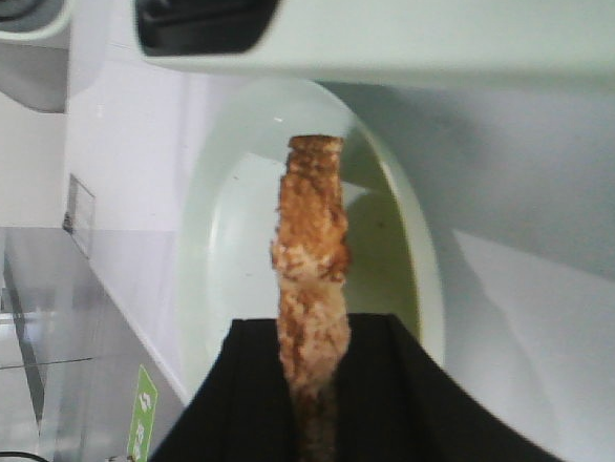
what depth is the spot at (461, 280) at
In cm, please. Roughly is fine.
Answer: 16
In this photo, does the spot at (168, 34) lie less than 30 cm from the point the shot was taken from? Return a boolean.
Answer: true
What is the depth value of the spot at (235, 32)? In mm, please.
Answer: 154
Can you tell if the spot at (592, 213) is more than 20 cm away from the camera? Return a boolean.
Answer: false
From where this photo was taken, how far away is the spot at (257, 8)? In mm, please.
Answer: 143
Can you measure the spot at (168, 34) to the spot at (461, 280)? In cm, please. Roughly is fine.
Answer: 14
